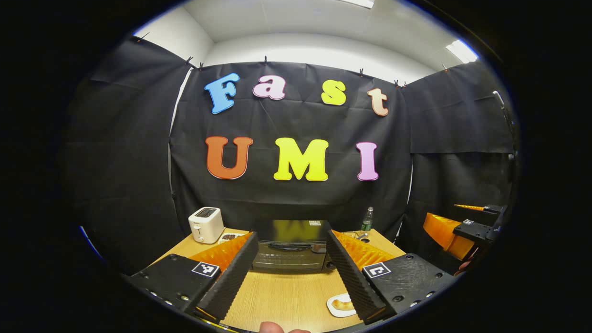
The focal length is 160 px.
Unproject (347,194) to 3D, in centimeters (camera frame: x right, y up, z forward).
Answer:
(30.6, -19.3, 86.5)

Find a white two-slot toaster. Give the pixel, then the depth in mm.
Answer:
(205, 224), 518 mm

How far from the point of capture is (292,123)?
0.88 meters

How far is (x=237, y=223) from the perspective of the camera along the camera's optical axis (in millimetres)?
795

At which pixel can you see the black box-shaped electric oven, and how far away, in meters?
[290,248], 0.389 meters

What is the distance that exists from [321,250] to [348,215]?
52.6 centimetres

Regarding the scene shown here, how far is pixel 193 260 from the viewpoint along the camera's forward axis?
62mm

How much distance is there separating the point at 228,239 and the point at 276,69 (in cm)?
121.6

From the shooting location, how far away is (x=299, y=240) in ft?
1.33

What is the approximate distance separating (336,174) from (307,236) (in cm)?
52.4

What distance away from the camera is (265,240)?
0.40 metres

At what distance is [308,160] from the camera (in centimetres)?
87.9

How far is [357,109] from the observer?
90.4 centimetres

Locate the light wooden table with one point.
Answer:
(288, 298)

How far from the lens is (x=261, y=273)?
15.47 inches

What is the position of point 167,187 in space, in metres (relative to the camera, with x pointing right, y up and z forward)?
(-0.763, -0.136, 0.658)

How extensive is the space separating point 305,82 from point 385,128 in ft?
2.13

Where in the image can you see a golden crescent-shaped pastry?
[343,305]
